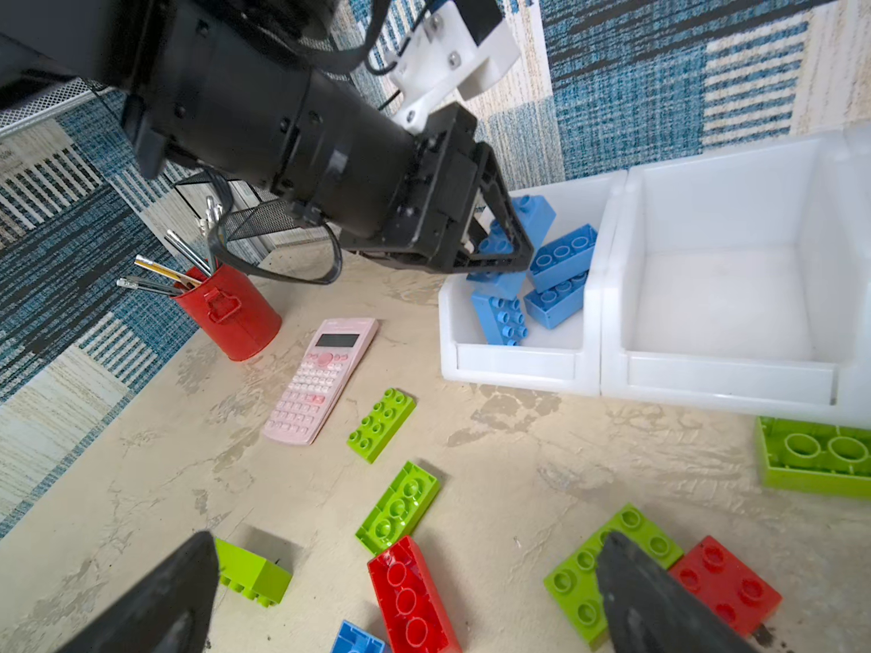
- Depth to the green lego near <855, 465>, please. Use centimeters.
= 18.4
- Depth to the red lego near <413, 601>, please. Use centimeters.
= 22.8
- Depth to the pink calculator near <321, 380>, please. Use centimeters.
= 41.3
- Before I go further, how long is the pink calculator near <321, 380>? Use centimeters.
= 15.3
